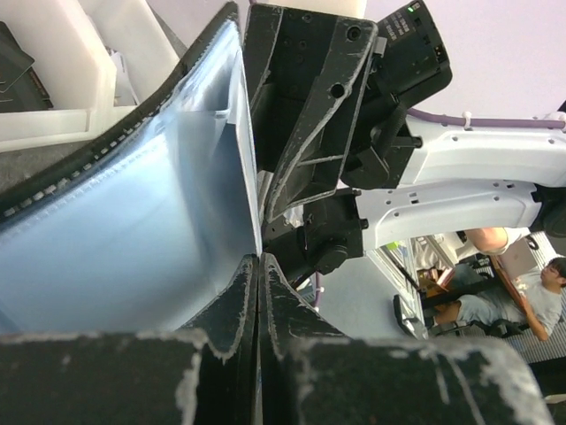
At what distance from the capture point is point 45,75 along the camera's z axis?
0.35m

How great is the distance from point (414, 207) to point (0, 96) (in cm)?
42.3

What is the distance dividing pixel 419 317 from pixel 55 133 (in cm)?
90.0

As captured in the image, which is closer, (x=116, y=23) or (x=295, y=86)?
(x=295, y=86)

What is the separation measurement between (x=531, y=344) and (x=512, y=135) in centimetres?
417.2

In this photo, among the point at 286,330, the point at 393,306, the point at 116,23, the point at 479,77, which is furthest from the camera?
the point at 393,306

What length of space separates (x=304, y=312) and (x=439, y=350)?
5.6 centimetres

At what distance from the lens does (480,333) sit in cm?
367.9

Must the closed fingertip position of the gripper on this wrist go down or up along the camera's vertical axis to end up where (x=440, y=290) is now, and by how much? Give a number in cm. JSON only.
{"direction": "down", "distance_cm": 68.7}

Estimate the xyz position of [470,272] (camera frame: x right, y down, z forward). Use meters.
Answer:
(1.661, 0.533, 3.479)

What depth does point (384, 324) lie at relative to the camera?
0.77 m

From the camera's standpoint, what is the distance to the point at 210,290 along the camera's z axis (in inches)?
6.05

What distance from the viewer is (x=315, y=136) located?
0.22 metres

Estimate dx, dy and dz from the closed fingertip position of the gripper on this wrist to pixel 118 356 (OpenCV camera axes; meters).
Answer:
(-0.004, -0.007, -0.117)

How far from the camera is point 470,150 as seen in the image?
1.209ft

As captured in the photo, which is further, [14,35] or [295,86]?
[14,35]

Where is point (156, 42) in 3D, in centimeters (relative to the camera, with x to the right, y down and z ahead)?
(-14.7, -19.5, 43.2)

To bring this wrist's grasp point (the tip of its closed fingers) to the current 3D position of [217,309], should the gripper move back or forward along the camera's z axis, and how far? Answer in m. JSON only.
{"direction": "back", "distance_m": 0.060}

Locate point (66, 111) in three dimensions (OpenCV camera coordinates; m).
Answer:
(-0.187, -0.088, 0.320)

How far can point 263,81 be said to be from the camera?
0.21m

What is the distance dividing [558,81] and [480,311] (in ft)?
10.78

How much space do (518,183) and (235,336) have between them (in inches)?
17.97

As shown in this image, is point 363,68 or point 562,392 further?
point 562,392

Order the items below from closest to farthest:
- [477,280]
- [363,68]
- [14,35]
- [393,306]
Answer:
[363,68]
[14,35]
[393,306]
[477,280]

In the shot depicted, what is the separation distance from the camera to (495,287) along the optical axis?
335.9 cm

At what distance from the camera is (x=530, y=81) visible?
2.127ft

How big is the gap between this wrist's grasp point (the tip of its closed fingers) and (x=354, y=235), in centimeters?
31.9
